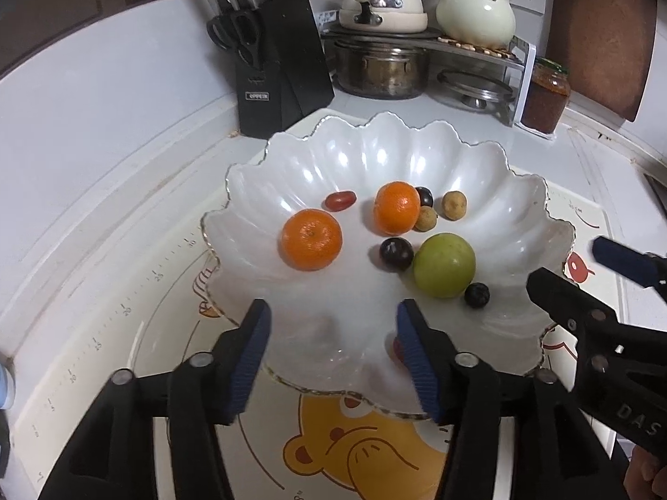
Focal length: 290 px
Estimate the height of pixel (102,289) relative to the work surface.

0 millimetres

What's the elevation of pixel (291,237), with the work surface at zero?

43 millimetres

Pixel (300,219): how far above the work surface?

50 millimetres

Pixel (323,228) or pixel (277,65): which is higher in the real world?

pixel (277,65)

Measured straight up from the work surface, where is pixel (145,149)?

56 millimetres

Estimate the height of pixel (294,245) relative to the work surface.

39 millimetres

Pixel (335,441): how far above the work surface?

0 millimetres

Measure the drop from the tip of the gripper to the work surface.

82 millimetres

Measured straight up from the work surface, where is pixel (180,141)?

40 millimetres

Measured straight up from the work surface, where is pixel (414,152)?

41 millimetres

